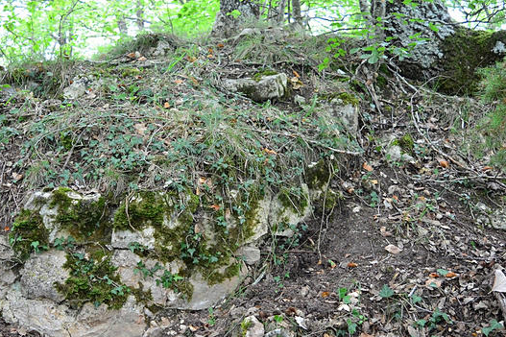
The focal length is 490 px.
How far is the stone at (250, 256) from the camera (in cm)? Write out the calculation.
Opposite edges: (237, 255), (260, 255)
True span: about 24.8 cm
Span in pixels = 260 - 237 = 23 px
Depth = focal length * true span / span in pixels = 490 * 24.8 / 23 = 528.3 cm
